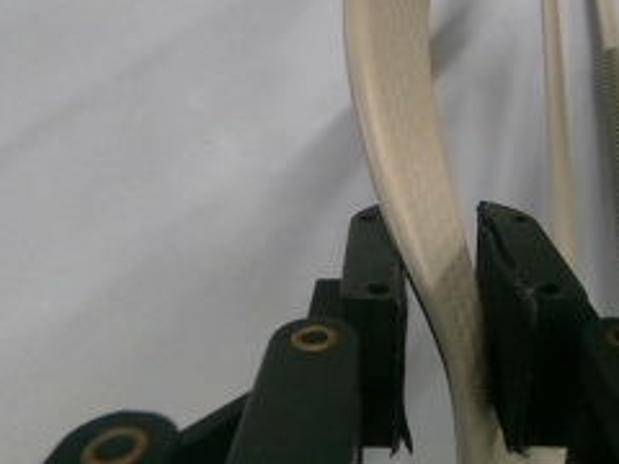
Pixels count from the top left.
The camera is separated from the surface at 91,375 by 11.8 centimetres.
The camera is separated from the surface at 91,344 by 12.1 centimetres.
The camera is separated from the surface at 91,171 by 13.7 centimetres.
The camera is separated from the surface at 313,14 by 17.5 centimetres.
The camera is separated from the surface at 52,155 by 13.7 centimetres.
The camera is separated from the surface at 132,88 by 14.9 centimetres.
